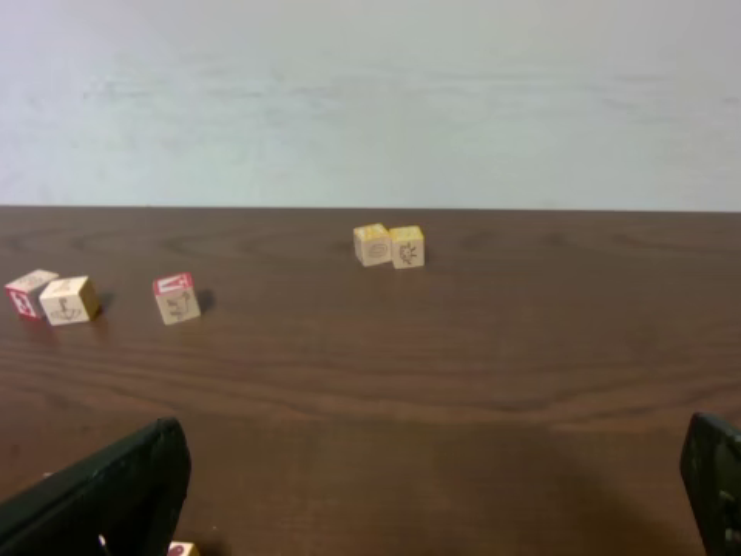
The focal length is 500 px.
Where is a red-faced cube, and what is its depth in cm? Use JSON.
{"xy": [25, 288], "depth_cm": 41.3}
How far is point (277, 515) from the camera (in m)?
0.266
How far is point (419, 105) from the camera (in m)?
0.542
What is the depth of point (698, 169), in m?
0.559
